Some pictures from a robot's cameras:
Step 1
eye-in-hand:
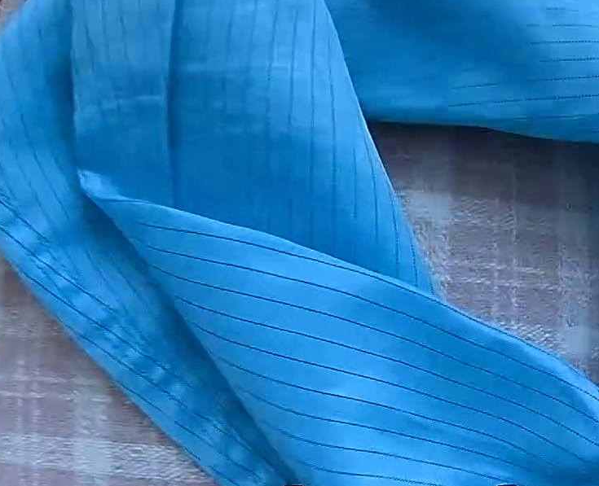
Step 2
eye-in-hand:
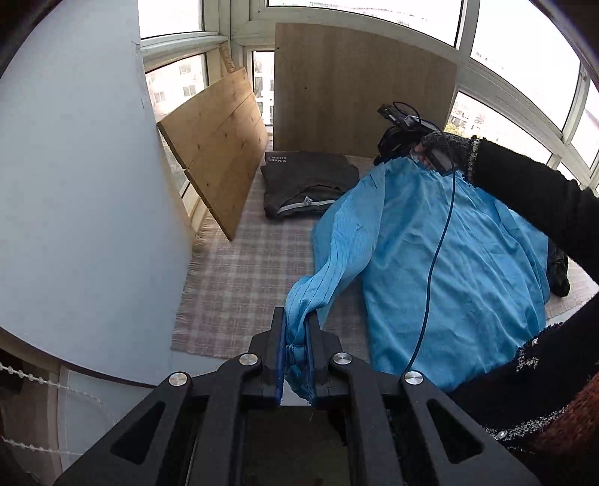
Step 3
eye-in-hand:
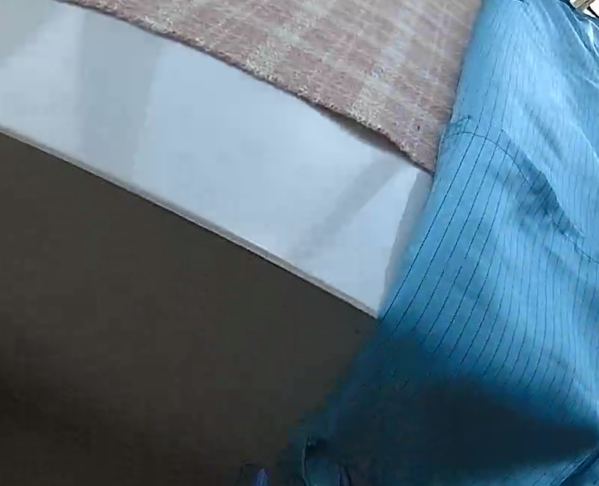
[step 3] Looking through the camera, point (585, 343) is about 194 millimetres away.
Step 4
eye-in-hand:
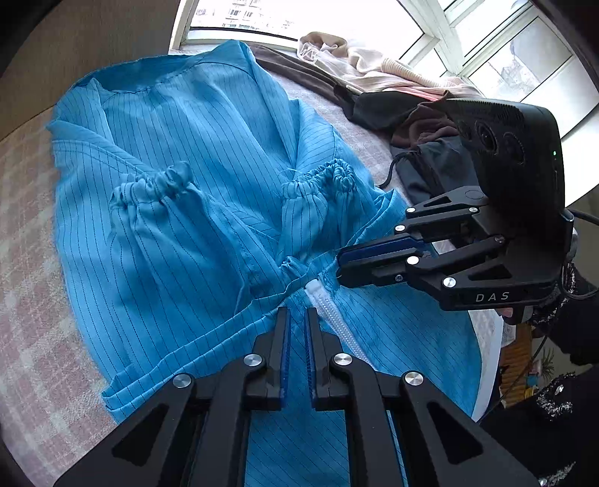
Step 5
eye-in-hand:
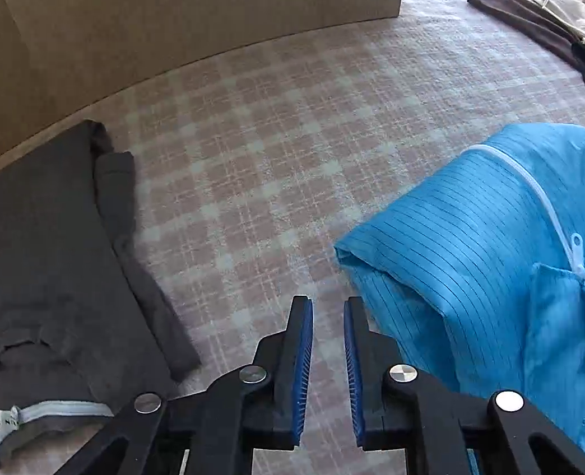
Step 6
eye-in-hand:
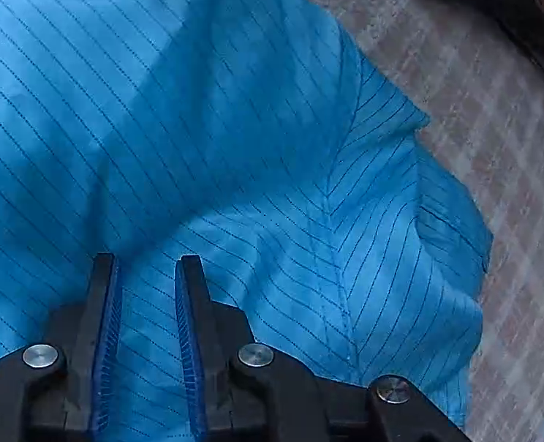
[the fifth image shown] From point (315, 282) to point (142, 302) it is 118 millimetres.
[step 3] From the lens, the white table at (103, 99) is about 156 millimetres away.
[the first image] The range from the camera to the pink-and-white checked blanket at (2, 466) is 145 millimetres.
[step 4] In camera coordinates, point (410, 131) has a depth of 293 millimetres.
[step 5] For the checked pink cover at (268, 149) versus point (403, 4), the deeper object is point (403, 4).
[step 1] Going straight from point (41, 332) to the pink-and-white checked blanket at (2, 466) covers 51 millimetres.
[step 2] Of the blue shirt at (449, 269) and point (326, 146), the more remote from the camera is point (326, 146).
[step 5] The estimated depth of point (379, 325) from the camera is 198 millimetres.
